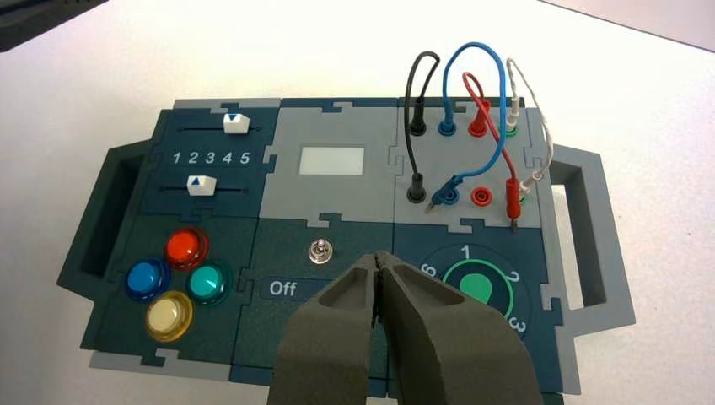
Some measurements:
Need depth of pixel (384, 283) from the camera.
I'd say 11.9 cm.
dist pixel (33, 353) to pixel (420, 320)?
Around 42.2 cm, point to point.
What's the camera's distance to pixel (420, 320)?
Close to 8.1 cm.
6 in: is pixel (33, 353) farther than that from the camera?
yep
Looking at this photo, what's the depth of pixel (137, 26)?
49.9 cm, roughly.
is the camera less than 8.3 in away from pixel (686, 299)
nope
